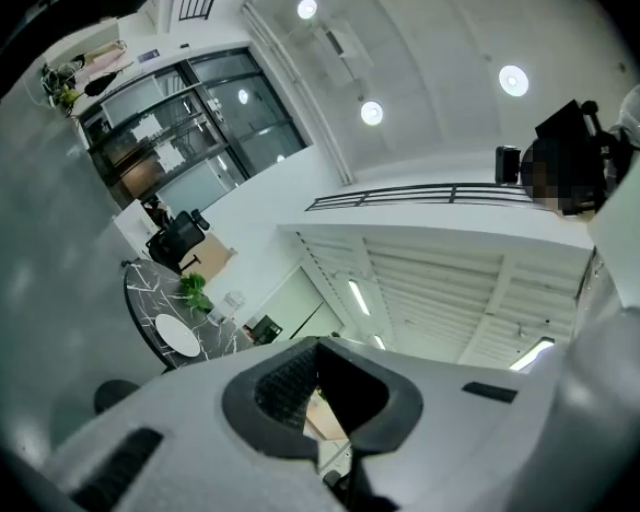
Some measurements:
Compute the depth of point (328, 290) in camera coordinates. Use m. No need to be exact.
About 5.0 m

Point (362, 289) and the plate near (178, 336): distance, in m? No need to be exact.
About 3.2 m

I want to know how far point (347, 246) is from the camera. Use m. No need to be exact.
About 3.0 m

